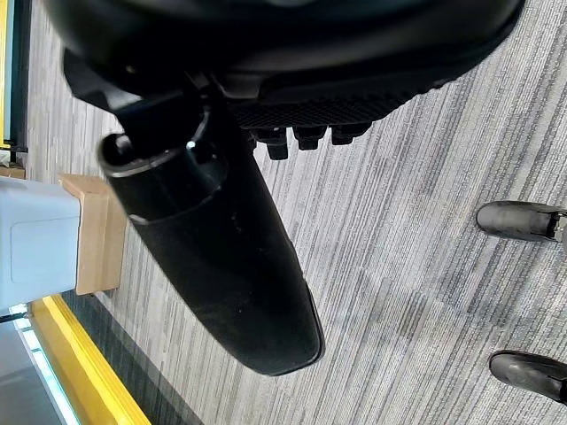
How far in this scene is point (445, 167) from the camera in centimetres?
55.6

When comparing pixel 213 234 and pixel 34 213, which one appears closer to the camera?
pixel 213 234

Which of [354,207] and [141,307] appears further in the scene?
[141,307]

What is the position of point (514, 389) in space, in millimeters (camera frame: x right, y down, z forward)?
(451, 326, 503)

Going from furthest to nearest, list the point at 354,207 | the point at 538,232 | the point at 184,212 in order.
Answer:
the point at 354,207
the point at 538,232
the point at 184,212

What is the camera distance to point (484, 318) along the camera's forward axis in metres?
0.527

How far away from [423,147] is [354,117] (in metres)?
0.596

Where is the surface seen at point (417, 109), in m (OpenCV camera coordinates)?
(0.295, -0.244, 0.576)

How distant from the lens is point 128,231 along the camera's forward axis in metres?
1.358

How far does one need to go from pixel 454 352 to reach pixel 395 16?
27.01 inches

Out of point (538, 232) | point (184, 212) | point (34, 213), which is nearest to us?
point (184, 212)

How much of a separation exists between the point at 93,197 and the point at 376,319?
126.8cm

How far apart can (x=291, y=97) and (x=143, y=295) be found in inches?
60.77

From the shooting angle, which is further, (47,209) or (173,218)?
(47,209)

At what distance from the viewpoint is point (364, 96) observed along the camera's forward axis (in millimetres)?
62

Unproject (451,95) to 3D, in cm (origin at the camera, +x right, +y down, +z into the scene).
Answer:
(34.9, -26.0, 54.4)

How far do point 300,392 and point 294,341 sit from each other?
2.616ft

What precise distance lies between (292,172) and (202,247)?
0.718 meters

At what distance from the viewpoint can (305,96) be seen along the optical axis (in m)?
0.059

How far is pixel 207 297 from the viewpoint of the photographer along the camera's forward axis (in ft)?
0.251

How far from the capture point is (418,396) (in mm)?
589

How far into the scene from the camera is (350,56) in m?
0.049

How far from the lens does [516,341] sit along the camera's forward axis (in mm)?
501
